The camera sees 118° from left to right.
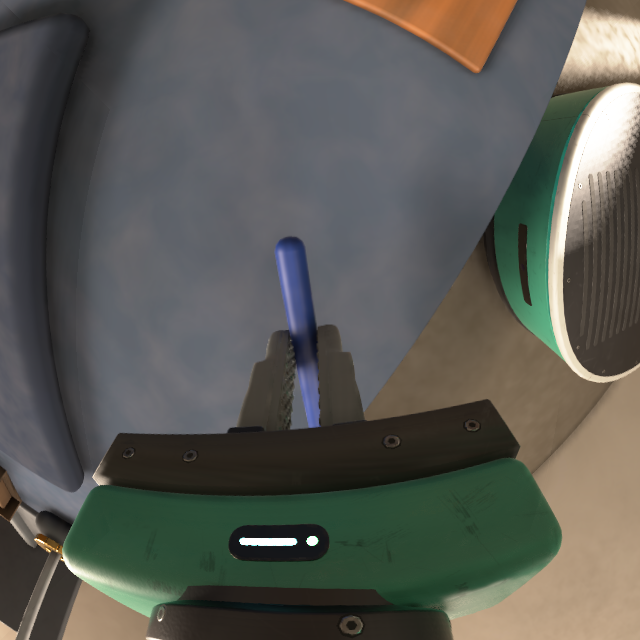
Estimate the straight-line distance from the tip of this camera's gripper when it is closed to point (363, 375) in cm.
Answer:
8.6

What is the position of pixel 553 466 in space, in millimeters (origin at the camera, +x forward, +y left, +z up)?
(894, -928, -582)

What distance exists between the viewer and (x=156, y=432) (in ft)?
0.856

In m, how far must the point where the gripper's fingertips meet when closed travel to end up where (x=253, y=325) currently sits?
0.064

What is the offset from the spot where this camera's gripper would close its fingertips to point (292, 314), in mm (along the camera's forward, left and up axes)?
(-18, 6, 15)

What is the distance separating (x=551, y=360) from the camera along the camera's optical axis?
725 millimetres

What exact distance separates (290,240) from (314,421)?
0.104 m

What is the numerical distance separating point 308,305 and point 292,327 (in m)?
0.014

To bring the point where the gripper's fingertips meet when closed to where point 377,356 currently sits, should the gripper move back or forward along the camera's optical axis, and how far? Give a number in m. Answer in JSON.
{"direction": "forward", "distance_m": 0.063}

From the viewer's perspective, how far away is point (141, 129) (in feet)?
0.502

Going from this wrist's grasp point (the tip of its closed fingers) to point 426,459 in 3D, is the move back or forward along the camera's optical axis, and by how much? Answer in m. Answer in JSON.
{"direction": "back", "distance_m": 0.103}

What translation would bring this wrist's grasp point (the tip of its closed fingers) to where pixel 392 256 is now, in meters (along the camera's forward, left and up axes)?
(0.031, -0.054, 0.054)

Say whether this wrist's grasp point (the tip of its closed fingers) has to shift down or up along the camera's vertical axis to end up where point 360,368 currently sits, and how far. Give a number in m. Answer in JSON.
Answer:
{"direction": "down", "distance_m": 0.024}

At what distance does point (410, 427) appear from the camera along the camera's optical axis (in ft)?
0.233

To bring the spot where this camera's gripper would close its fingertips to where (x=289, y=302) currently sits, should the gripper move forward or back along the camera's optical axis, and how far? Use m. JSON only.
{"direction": "back", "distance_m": 0.020}

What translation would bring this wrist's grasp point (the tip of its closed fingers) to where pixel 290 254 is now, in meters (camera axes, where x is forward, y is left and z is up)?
(-0.030, 0.006, 0.041)

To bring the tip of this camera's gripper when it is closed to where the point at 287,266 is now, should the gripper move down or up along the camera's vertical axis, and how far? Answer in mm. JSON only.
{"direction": "up", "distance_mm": 36}

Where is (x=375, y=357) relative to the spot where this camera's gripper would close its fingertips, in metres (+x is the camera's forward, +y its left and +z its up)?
(0.063, -0.048, -0.015)

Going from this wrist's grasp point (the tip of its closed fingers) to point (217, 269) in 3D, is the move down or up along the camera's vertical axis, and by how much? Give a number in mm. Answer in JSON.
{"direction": "up", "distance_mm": 46}
